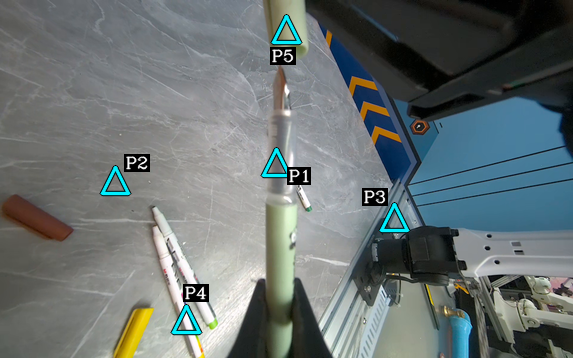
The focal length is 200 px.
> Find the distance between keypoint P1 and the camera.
71 mm
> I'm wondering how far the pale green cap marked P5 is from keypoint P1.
46 mm
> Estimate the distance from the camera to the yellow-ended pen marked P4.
190 mm
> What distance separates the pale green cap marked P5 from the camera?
73 mm
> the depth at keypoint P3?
551 mm
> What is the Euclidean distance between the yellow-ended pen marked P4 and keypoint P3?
543 mm
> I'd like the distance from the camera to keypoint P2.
191 mm
